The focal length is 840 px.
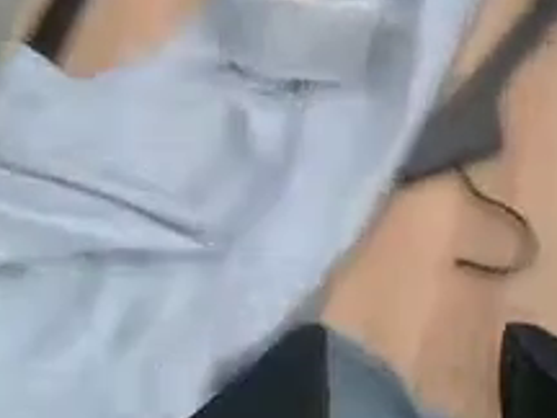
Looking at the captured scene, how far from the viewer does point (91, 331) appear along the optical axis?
0.431 meters

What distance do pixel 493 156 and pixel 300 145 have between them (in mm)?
129

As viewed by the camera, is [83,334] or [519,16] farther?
[519,16]

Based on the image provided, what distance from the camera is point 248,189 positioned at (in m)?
0.480

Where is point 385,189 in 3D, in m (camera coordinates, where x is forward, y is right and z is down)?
(0.504, 0.066, -0.012)

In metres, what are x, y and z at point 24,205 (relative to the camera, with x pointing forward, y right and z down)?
(0.462, -0.136, -0.002)

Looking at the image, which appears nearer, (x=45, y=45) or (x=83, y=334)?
(x=83, y=334)

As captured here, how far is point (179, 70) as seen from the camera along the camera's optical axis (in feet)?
1.773

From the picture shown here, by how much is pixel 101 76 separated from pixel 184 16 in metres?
0.091

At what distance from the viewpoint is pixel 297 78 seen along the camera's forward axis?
527 millimetres

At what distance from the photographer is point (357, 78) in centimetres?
53.5

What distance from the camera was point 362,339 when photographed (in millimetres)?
475

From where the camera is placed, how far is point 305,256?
1.552 feet

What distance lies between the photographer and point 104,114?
52.6 cm

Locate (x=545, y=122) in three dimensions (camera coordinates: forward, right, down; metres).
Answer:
(0.546, 0.178, -0.058)

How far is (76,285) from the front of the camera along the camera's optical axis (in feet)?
1.469

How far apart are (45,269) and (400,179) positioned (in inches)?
8.59

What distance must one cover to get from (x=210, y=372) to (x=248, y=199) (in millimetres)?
104

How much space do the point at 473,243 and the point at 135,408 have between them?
0.222 metres
